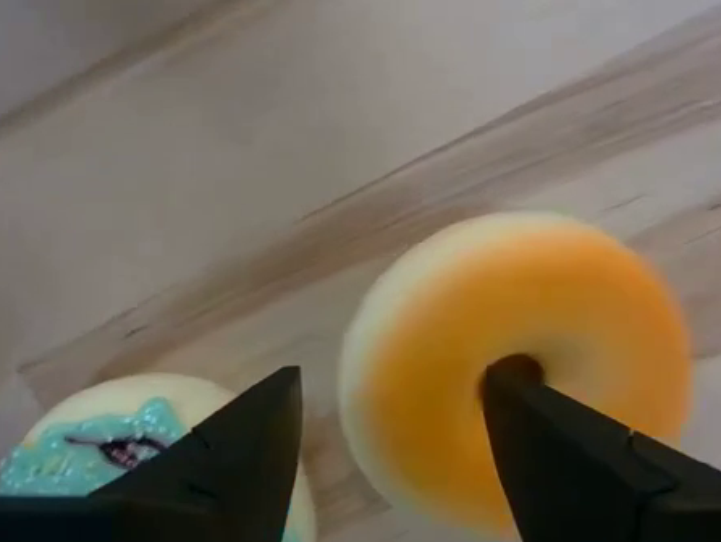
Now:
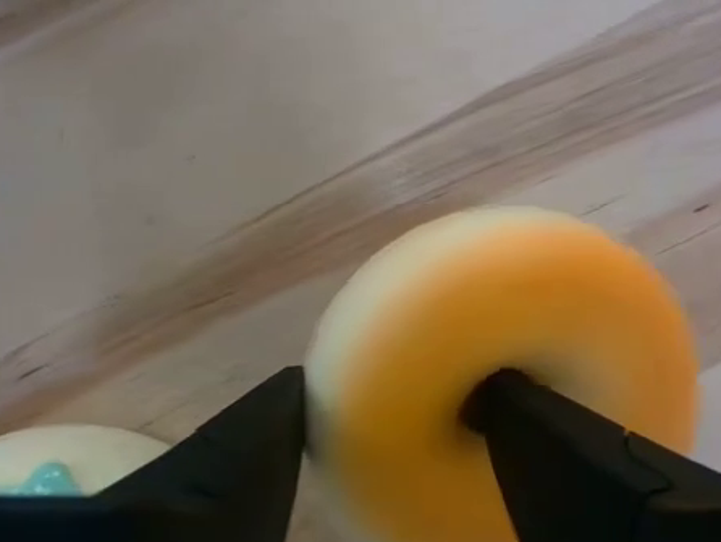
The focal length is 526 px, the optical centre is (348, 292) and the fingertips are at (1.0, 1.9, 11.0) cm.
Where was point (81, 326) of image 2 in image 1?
[174, 295]
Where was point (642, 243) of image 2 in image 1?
[661, 238]
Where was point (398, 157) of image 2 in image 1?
[444, 158]
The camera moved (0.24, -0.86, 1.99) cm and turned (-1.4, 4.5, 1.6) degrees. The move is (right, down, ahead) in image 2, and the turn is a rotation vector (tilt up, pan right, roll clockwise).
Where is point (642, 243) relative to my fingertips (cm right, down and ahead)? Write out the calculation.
In image 1: (661, 238)
Lens distortion: small
Corrected for the turn = (661, 238) rotated by (1.4, -4.5, -1.6) degrees = (607, 220)
Disparity in x = 607 − 642 = -35 px
Pixels from centre = 607 − 348 = 259 px
Depth = (focal length × move right − pixels from centre × move ahead) ÷ disparity = (526 × 0.24 − 259 × 1.99) ÷ (-35) = (126.24 − 515.41) ÷ (-35) = -389.17 ÷ (-35) = 11.1 cm
Right of the camera = (x − centre x) × depth ÷ focal length = (642 − 348) × 11.1 ÷ 526 = 6.2 cm
Down from the camera = (y − centre y) × depth ÷ focal length = (243 − 292) × 11.1 ÷ 526 = -1.0 cm
From the fingertips = (right, down, depth) − fingertips = (6.2, -1.0, 11.1) − (1.0, 1.9, 11.0) = (5.2, -2.9, 0.1) cm
Is that point where the fingertips would close? no
